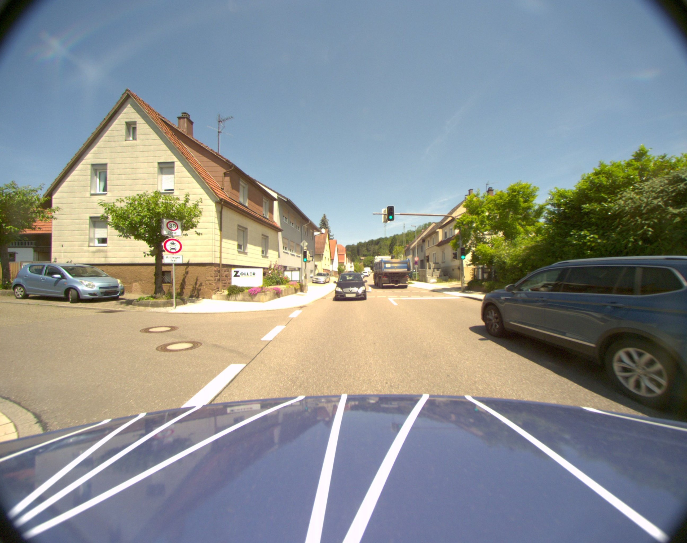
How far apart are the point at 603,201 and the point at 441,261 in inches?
1098

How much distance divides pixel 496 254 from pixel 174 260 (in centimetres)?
1556

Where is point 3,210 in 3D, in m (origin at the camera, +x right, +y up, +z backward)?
(-13.43, 2.49, -9.50)

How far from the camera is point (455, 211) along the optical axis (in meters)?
34.8

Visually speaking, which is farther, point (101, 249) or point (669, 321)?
point (101, 249)

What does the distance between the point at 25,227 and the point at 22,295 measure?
2892 millimetres

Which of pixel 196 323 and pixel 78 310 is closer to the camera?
pixel 196 323

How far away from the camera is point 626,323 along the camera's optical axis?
8.89 ft

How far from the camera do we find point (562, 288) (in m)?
3.74

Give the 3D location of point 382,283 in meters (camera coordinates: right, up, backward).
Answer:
(3.49, -0.83, -22.34)

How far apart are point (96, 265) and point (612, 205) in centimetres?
2133

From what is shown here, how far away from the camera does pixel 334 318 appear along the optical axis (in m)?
8.95

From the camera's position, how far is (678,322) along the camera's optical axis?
2338 mm

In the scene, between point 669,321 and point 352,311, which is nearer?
point 669,321

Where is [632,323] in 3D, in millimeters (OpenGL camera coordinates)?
(3205, -544, -2687)

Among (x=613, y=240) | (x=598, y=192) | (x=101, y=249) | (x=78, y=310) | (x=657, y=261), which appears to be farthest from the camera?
(x=101, y=249)

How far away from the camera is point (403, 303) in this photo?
1220 cm

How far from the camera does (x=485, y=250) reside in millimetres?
14618

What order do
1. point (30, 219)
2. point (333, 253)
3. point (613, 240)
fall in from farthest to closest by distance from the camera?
point (333, 253) > point (30, 219) > point (613, 240)

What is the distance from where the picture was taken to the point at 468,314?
8.94 metres

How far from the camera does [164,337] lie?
6012 millimetres

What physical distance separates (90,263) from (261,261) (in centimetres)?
854

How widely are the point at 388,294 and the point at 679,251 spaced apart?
12413 millimetres
